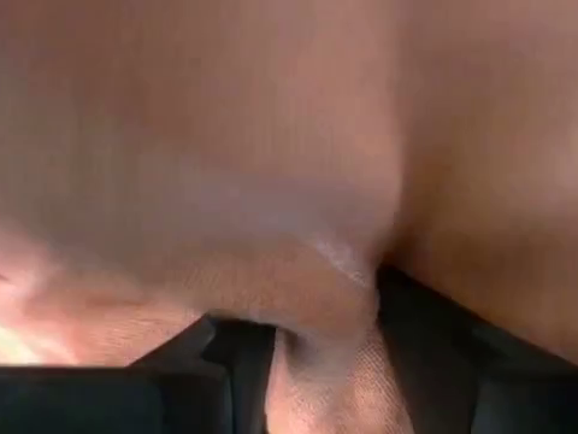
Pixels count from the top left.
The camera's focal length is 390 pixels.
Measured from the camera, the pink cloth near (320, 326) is 4 inches away.
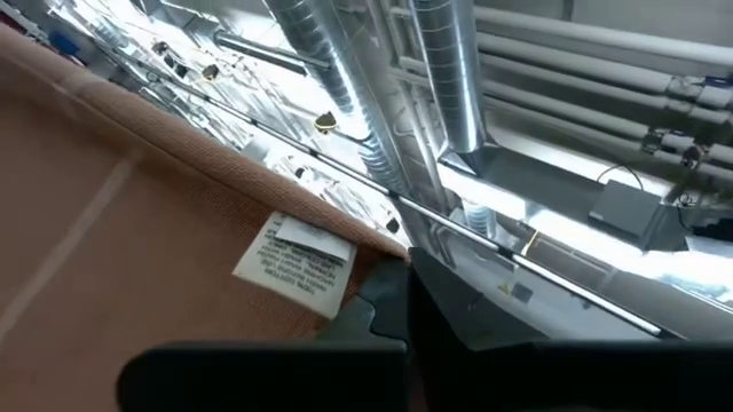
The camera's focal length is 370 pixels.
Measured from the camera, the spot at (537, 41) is 85 inches away.
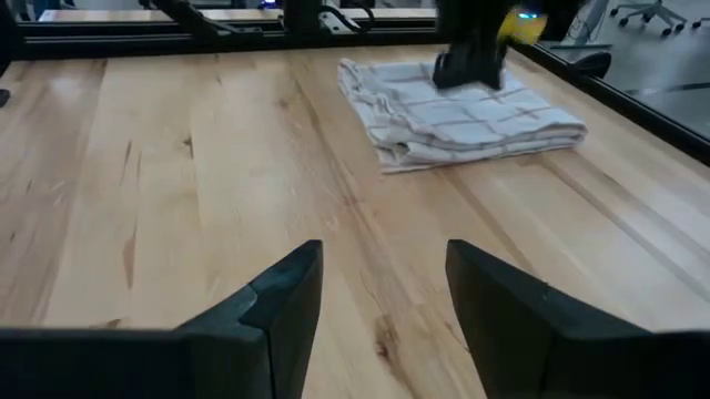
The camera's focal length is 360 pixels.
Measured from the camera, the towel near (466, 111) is 17 inches away.
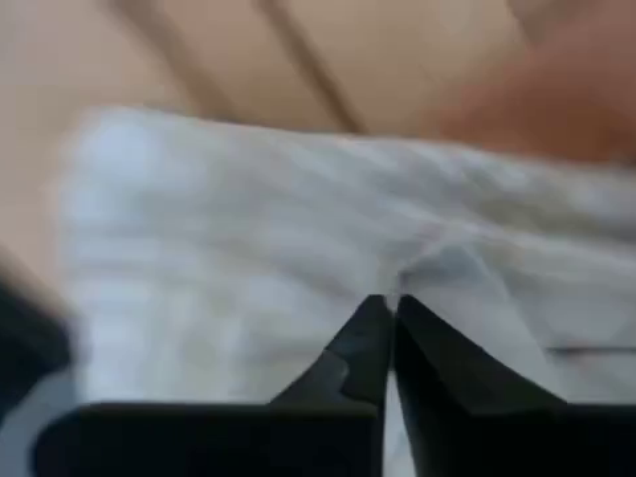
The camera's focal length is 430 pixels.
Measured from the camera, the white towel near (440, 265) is 5 inches away.
